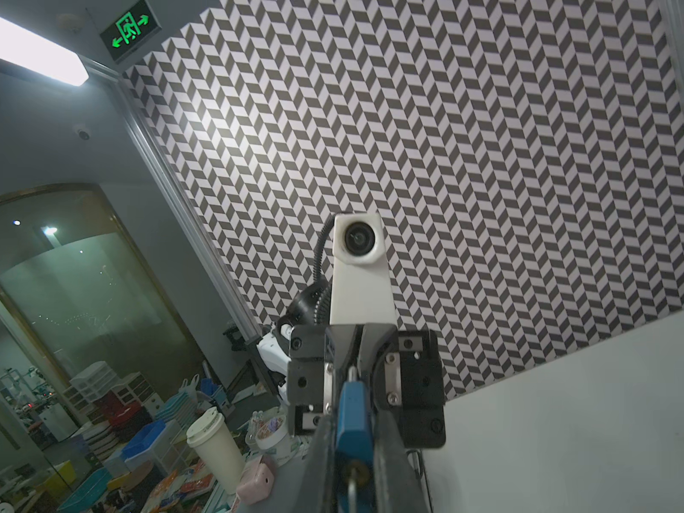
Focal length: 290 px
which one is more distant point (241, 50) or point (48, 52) Point (241, 50), it's more distant.
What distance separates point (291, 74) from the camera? Depth: 24.0 inches.
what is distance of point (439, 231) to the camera I'd say 25.1 inches.
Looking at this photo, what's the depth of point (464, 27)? 22.2 inches from the camera.
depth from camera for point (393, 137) The camera is 24.1 inches from point (393, 137).
